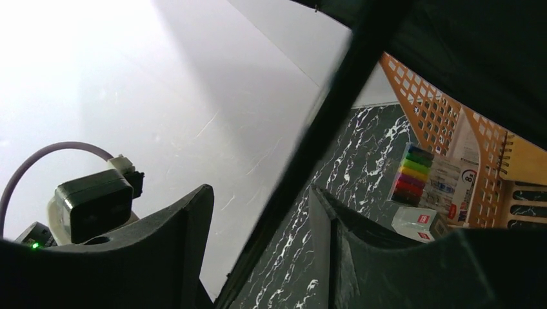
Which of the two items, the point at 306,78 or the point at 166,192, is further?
the point at 306,78

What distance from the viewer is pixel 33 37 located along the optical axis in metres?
0.606

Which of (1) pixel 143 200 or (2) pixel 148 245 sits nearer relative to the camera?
(2) pixel 148 245

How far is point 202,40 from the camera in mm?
758

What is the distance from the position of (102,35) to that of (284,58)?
0.489m

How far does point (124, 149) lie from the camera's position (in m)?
0.701

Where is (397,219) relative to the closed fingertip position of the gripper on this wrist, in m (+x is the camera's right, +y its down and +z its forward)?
(0.178, 0.068, 0.233)

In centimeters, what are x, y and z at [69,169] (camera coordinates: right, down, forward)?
(-48.5, 2.9, 65.7)

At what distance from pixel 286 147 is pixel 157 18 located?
506mm

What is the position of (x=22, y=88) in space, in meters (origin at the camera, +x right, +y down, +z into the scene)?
(-0.550, -0.151, 0.605)

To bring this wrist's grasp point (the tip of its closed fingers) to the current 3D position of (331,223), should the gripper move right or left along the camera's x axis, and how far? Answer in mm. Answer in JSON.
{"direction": "right", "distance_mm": 27}

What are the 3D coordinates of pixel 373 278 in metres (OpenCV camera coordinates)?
(0.020, 0.025, 0.057)

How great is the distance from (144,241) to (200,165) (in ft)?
2.408

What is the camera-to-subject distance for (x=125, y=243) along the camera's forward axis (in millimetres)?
71

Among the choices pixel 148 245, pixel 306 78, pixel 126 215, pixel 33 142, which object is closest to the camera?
pixel 148 245

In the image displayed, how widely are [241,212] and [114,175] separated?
2.200 feet

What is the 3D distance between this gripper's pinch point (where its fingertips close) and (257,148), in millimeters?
710

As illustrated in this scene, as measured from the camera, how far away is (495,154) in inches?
16.01

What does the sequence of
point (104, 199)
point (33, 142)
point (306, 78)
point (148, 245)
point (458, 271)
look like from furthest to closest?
point (306, 78) → point (33, 142) → point (104, 199) → point (148, 245) → point (458, 271)

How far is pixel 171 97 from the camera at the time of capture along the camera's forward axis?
0.737m

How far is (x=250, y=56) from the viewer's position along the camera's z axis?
82.2cm

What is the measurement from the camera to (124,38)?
68.0 centimetres

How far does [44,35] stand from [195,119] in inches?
14.57

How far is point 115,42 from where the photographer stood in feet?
2.207

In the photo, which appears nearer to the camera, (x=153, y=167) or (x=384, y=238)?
(x=384, y=238)

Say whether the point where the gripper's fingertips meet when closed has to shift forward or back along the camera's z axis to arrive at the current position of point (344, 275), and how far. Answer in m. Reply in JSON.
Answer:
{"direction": "back", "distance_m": 0.071}

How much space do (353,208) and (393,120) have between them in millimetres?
252
